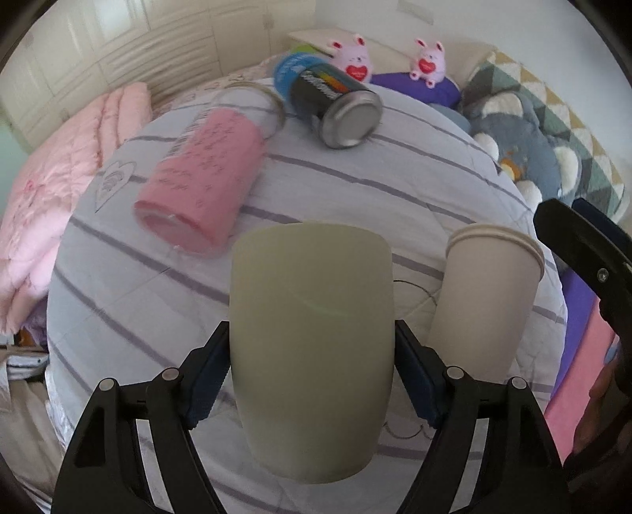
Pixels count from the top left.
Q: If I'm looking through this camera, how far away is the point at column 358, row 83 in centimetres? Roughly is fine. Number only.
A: 17
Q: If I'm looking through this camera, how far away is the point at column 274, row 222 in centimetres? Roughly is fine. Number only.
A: 18
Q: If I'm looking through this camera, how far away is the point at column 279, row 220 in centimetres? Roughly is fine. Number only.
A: 18
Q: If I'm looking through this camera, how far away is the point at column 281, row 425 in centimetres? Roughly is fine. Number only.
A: 8
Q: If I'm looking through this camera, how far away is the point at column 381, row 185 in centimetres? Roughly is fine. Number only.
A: 19
